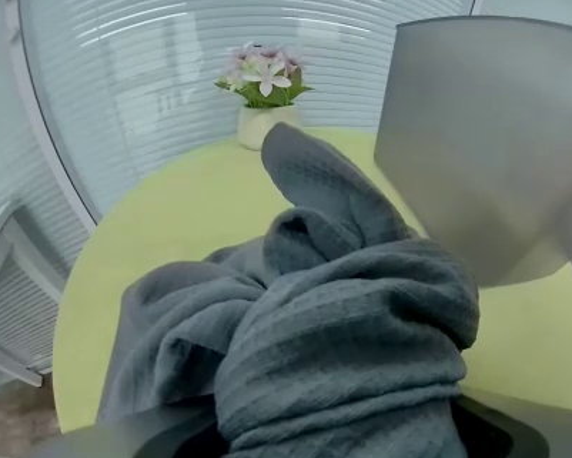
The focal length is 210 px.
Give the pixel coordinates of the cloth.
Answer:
[351,358]

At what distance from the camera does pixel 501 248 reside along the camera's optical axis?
0.400 ft

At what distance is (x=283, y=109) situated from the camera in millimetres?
408

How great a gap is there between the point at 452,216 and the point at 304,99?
0.527 m

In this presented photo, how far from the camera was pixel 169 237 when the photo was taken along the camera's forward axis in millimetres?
255

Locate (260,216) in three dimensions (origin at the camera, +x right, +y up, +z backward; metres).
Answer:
(-0.031, 0.016, -0.270)

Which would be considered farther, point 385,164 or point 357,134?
point 357,134

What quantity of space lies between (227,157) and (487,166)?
1.310ft

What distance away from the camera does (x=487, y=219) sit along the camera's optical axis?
135mm

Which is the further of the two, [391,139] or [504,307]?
[391,139]

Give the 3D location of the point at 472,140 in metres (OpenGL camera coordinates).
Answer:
(0.161, 0.093, -0.150)

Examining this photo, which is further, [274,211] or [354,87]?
[354,87]

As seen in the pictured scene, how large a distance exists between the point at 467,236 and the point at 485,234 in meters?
0.021

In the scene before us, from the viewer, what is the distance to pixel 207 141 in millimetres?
563

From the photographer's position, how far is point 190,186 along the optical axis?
345 millimetres

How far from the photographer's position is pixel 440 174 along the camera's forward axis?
7.81 inches

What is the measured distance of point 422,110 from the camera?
226mm

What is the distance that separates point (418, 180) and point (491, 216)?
119mm
